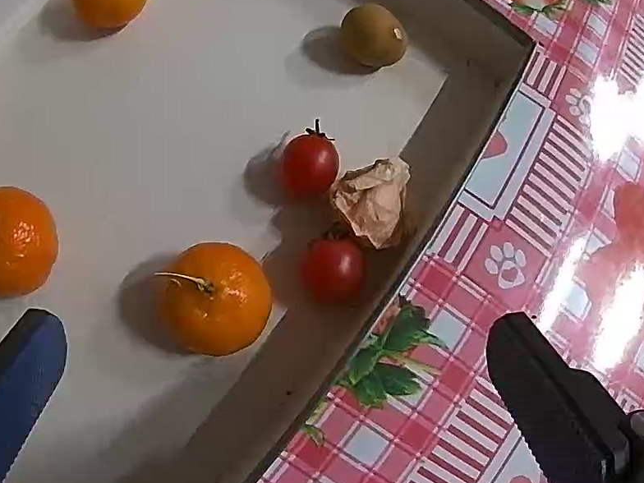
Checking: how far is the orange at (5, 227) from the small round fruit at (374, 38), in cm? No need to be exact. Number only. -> 15
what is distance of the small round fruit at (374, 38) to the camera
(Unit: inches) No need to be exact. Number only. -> 8
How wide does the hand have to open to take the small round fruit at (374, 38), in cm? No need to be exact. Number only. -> 3
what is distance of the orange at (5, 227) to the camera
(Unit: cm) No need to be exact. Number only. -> 15
